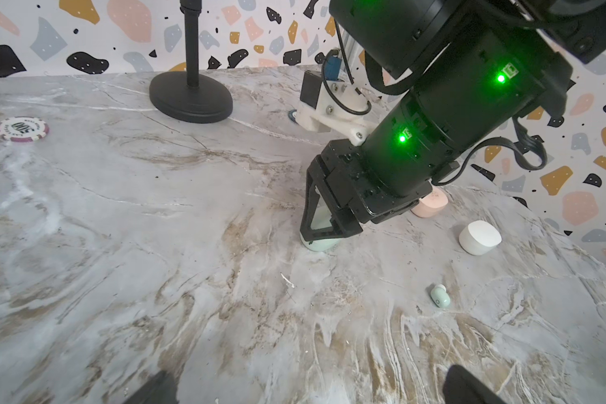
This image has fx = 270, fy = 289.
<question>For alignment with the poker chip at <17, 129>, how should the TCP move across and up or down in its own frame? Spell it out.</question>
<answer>left thirty centimetres, up five centimetres</answer>
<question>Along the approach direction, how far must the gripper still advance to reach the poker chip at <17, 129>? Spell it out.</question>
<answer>twenty-four centimetres</answer>
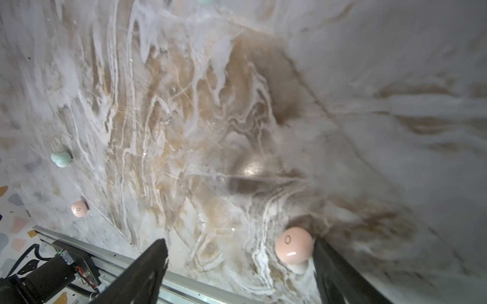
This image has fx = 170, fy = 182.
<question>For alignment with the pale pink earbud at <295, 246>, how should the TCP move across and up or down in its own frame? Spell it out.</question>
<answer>right three centimetres, up one centimetre</answer>
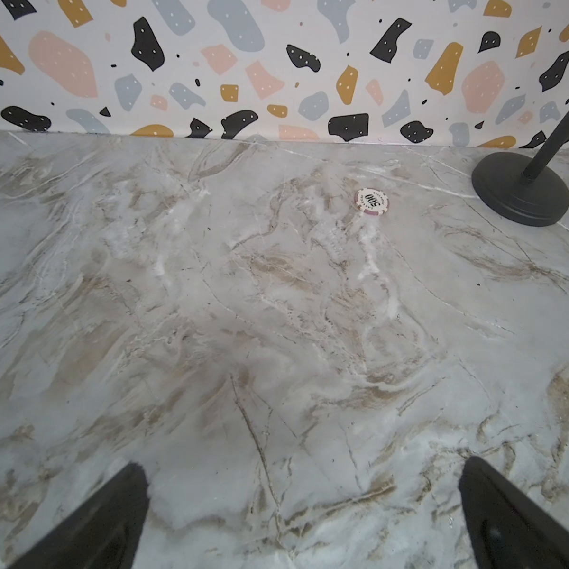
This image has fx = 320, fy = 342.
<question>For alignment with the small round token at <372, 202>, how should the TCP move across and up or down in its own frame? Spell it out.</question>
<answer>right nine centimetres, up two centimetres</answer>
